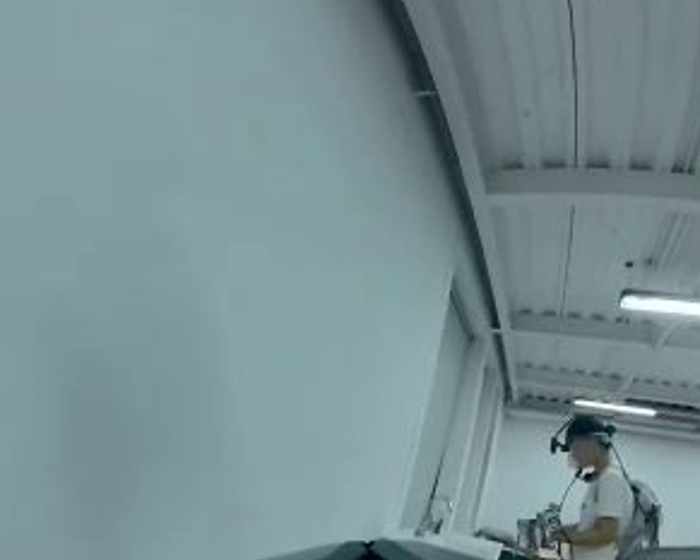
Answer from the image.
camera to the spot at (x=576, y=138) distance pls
Roughly 1.71 meters.

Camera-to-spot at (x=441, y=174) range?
Around 2.01 meters.

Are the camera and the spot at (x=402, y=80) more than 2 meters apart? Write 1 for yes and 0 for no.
0

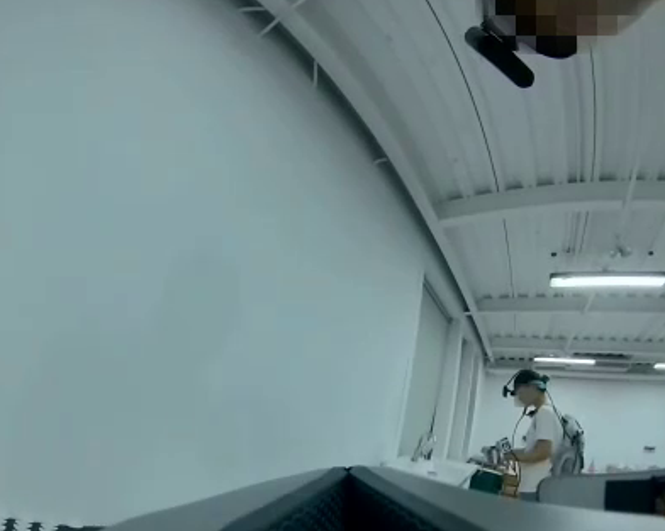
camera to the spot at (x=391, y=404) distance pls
Roughly 1.49 meters.

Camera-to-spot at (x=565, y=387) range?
Around 3.45 meters.

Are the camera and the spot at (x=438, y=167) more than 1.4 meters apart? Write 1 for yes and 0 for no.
1

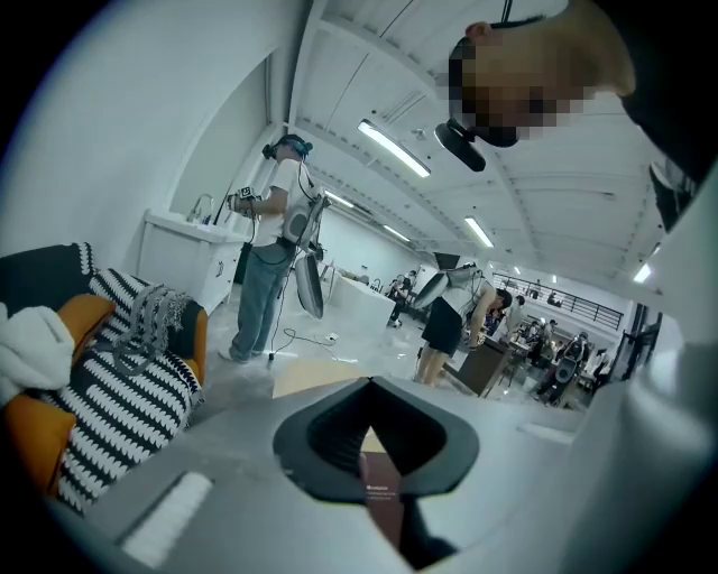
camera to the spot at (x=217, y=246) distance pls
Roughly 0.84 meters.

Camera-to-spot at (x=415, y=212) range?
Around 3.90 meters.

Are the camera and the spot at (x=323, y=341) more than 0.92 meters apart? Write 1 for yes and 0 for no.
1

